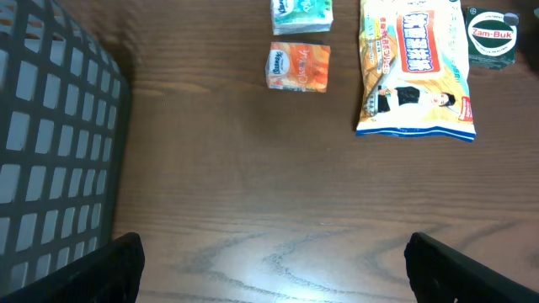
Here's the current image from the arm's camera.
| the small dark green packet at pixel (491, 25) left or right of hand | Right. |
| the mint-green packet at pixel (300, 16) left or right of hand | Right. |
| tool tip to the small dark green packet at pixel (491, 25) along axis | 29 centimetres. |
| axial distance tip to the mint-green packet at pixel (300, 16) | 30 centimetres. |
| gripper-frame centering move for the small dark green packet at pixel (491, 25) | 26 centimetres to the right, then 7 centimetres up. |
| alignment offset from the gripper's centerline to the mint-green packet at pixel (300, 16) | 3 centimetres to the right, then 7 centimetres up. |
